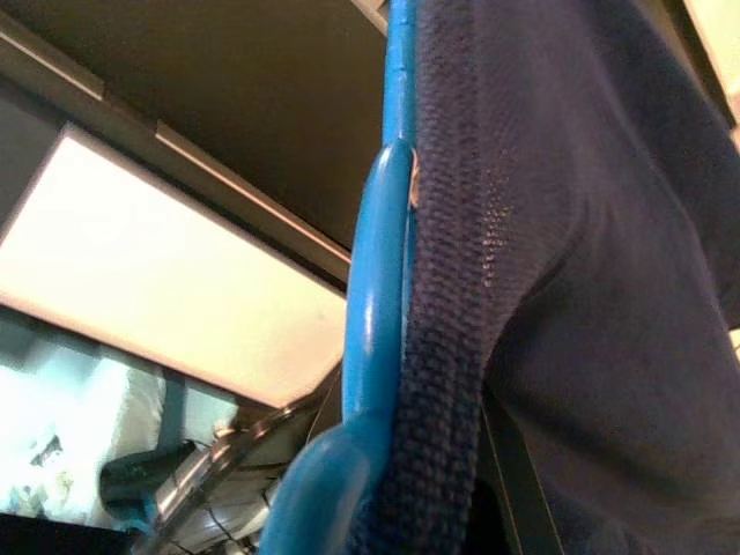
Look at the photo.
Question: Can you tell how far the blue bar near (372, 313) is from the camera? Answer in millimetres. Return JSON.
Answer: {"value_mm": 68}

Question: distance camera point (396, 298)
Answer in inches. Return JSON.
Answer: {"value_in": 2.7}

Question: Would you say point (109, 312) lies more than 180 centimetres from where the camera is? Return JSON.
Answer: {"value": false}

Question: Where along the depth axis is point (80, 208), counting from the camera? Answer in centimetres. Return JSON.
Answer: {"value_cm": 75.1}

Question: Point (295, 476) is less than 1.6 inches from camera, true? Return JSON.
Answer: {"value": false}

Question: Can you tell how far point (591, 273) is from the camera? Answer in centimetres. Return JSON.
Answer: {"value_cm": 11.5}

